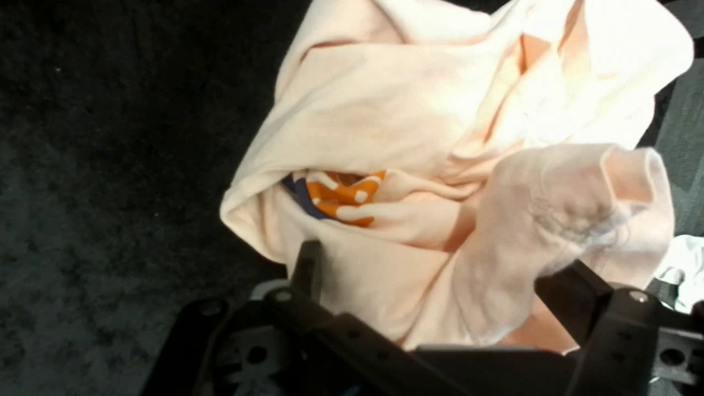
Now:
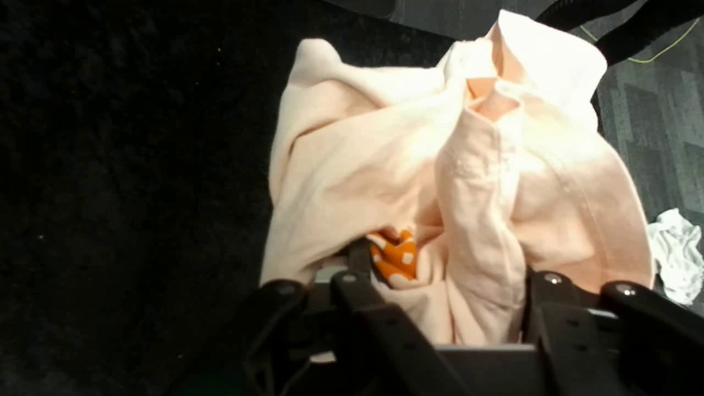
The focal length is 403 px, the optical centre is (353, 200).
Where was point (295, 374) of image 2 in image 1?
on the gripper
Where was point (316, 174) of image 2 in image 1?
[311, 92]
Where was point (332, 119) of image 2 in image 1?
[352, 39]
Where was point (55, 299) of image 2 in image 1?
[61, 130]
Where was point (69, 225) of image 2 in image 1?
[85, 66]
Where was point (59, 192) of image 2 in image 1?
[82, 31]
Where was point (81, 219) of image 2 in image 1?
[97, 63]
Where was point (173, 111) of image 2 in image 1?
out of view
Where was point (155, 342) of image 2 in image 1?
[138, 194]
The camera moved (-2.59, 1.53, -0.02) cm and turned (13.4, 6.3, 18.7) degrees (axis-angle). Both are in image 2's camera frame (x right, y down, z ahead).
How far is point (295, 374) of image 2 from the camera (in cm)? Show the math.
In image 1: it moves with the camera, so can't triangulate
Depth by eye ≈ 11.6 cm
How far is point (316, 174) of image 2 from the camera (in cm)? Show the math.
In image 1: (311, 92)
Lens distortion: small
Without the rotation = (311, 92) rotated by (-13.4, -6.3, -18.7) degrees = (251, 212)
Disparity in x = 251 - 316 = -65 px
Pixels from centre = 251 - 353 = -102 px
Depth = (focal length × move right - pixels from centre × move ahead) / disparity = (403 × (-2.59) - (-102) × (-0.02)) / (-65) = (-1043.77 - 2.04) / (-65) = -1045.81 / (-65) = 16.1 cm
